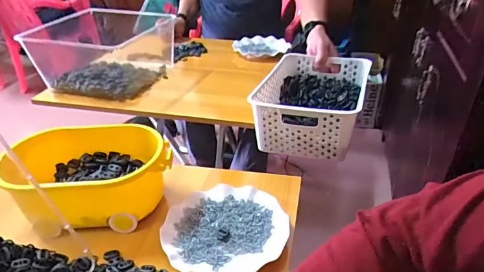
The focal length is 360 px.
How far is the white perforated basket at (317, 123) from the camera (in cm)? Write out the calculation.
Edge pixels: (247, 99), (364, 99)
Physical size ≈ 25.0 cm
Size in the image = 364 - 247 = 117 px
Distance from the camera = focal length · physical size / size in the image = 360 · 25.0 / 117 = 76.9 cm
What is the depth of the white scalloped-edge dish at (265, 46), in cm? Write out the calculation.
Edge pixels: (231, 46), (291, 46)
Physical size ≈ 20.3 cm
Size in the image = 291 - 231 = 60 px
Distance from the camera = focal length · physical size / size in the image = 360 · 20.3 / 60 = 121.8 cm
